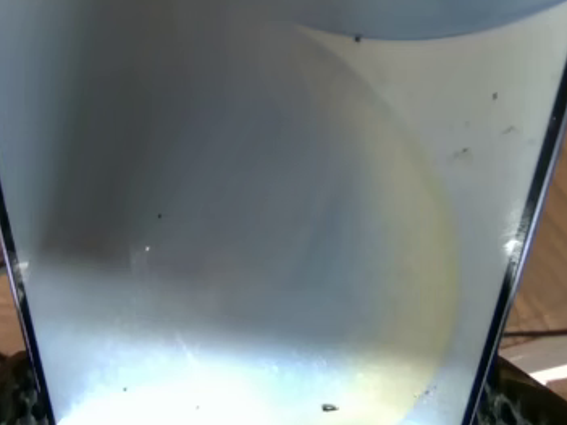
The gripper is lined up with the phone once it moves 0.2 cm to the right and 5.6 cm up.
